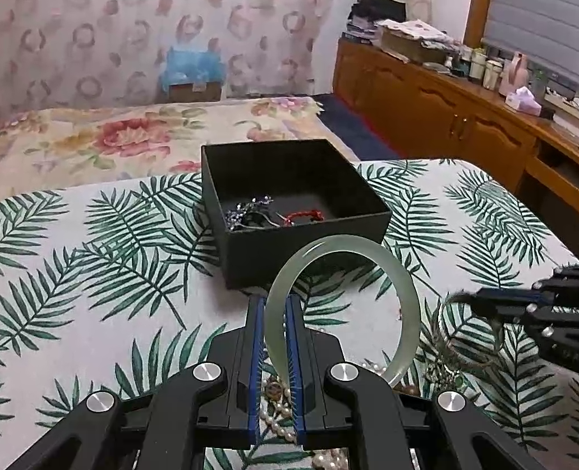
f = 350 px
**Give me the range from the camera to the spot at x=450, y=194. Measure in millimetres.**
Approximately 410 millimetres

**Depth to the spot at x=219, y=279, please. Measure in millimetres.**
Approximately 261 millimetres

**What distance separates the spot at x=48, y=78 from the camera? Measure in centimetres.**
Approximately 149.0 centimetres

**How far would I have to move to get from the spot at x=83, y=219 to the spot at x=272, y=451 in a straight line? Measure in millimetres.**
Approximately 261 millimetres

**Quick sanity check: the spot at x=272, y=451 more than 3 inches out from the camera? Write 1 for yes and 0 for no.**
1

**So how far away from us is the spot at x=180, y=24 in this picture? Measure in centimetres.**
Approximately 166.9 centimetres

